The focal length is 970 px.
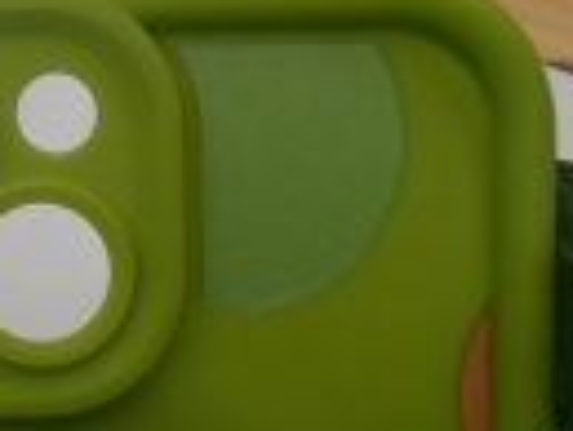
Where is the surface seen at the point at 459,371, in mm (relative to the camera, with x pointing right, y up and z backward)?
(14, -13, -91)

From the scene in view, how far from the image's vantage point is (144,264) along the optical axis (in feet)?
0.271

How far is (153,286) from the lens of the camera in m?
0.083

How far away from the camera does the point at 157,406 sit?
85 mm

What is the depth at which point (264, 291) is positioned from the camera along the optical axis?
0.284 feet

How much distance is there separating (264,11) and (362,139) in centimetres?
1.4

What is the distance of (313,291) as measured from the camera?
3.45 inches

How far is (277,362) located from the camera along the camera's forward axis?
3.43 inches

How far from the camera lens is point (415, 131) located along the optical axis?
0.089 m

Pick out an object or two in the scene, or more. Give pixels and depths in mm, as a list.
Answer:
- green phone case [157, 353]: 83 mm

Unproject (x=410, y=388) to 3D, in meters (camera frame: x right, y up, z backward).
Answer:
(0.010, -0.015, -0.090)

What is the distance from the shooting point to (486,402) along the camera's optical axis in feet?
0.300

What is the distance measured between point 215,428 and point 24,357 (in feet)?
0.059
